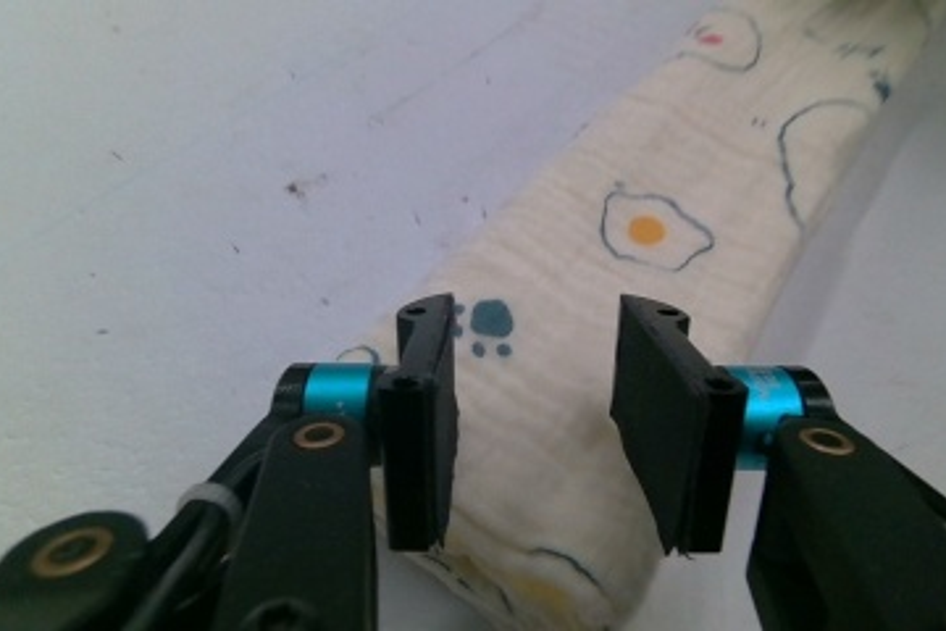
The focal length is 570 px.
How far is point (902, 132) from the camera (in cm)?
21.6
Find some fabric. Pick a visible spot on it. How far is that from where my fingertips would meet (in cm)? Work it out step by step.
Where the fingertips would meet: pixel (529, 353), depth ≈ 11.4 cm
Fabric: pixel (671, 211), depth ≈ 15.8 cm
Forward = object depth - fingertip depth = 15.8 - 11.4 = 4.4 cm
Right of the fingertips ≈ 4.3 cm
Down from the fingertips ≈ -3.6 cm
Distance = √(forward² + right² + down²) = √(4.4² + 4.3² + (-3.6)²) = 7.1 cm
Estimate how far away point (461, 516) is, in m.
0.092
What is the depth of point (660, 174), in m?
0.165
